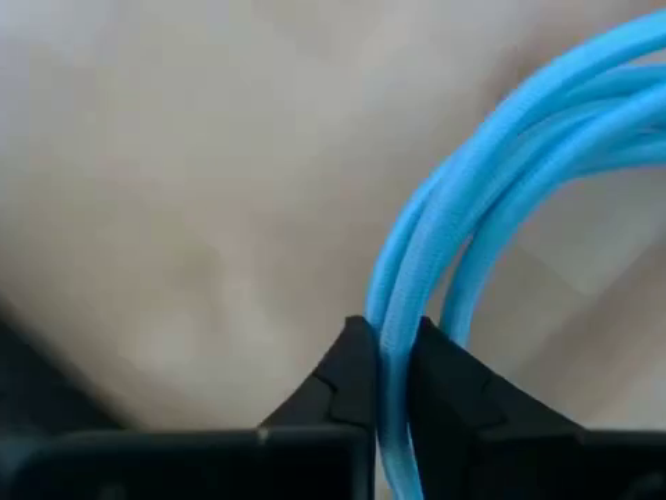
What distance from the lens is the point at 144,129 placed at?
0.14 metres

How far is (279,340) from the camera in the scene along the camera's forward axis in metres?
0.14

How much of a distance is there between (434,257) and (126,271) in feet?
0.35

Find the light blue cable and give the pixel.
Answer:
(507,181)

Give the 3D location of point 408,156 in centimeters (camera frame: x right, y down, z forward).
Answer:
(2.1, -2.6, 12.5)

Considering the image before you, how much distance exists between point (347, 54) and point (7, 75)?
108 mm

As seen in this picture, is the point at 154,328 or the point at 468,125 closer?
the point at 468,125

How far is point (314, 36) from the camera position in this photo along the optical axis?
0.12m

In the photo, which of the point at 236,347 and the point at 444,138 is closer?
the point at 444,138

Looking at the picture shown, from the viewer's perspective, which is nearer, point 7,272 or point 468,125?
point 468,125

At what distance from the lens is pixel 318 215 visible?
133 mm

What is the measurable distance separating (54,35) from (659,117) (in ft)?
0.54

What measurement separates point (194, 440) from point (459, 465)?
43 mm

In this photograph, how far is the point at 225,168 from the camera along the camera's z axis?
0.444 ft

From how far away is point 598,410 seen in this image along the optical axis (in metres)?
0.13

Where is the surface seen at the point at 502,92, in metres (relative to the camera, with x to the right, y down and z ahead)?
(0.045, -0.042, 0.118)

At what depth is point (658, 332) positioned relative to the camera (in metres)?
0.12

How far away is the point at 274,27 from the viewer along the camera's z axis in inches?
4.96
